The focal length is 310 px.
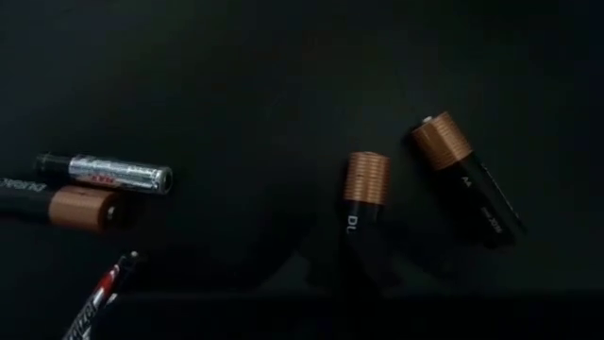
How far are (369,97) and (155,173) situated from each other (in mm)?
75

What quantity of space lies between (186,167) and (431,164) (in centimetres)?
8.2

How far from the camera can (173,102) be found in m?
0.10

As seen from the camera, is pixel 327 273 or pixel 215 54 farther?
pixel 215 54

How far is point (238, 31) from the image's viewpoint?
0.347 feet

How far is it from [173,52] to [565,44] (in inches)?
5.39

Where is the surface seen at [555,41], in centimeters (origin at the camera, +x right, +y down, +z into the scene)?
(8.8, -4.6, 10.6)

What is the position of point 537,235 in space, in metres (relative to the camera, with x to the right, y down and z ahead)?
(0.079, 0.021, 0.102)

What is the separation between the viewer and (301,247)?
0.333 feet

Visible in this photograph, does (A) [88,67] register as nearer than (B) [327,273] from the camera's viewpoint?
No

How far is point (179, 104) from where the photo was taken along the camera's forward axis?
104mm

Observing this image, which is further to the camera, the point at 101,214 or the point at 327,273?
the point at 101,214

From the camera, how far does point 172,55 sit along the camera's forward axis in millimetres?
105

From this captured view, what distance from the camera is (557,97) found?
0.10 metres

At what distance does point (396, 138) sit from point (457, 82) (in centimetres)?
2.9

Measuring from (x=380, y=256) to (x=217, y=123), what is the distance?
0.07 meters

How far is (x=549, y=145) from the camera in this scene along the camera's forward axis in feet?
0.34

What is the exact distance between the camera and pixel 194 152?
4.07 inches

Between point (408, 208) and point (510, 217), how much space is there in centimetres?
3.2

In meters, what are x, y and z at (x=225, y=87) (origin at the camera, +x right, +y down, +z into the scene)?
(-0.027, -0.029, 0.105)

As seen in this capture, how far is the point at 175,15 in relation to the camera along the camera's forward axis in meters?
0.11
